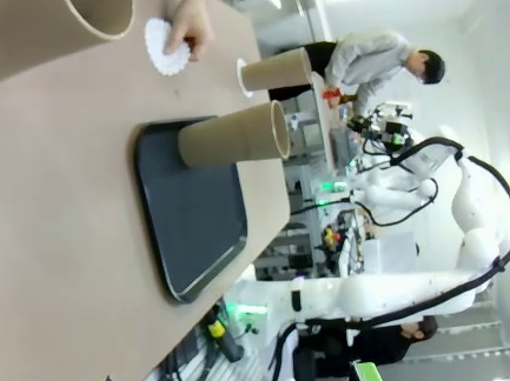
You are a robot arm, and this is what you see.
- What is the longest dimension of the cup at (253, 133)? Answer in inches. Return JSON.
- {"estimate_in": 6.7}
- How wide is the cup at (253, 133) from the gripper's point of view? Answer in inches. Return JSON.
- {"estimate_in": 2.8}
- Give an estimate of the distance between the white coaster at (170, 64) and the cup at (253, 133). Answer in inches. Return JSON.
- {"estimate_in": 7.6}
